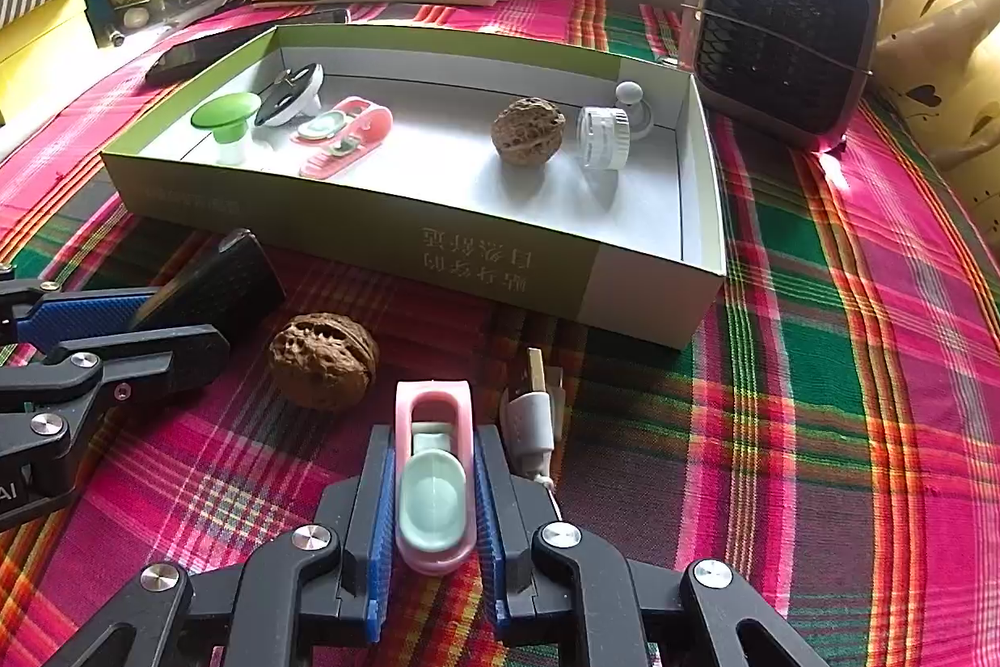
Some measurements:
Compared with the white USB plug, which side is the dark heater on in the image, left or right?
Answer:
right
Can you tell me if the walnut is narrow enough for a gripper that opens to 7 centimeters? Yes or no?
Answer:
yes
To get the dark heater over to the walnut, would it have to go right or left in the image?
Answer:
left
